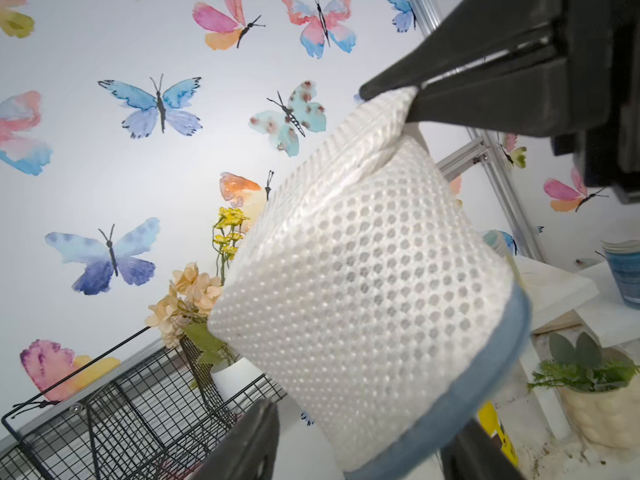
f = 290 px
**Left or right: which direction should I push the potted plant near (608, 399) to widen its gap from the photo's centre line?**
right

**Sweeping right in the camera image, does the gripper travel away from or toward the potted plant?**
toward

